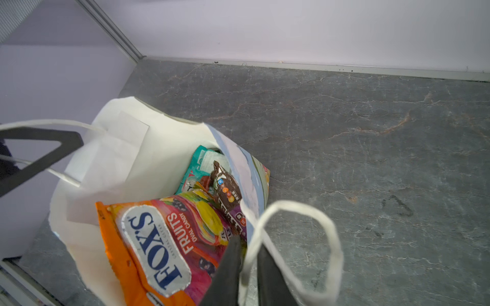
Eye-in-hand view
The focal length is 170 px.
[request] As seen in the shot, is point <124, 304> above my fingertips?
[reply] Nope
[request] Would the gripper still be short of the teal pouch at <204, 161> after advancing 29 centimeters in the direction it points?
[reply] Nope
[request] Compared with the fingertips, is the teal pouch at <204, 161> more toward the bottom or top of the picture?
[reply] Top
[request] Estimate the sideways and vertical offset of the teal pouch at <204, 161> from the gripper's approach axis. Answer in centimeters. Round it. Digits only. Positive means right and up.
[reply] (-7, -5)
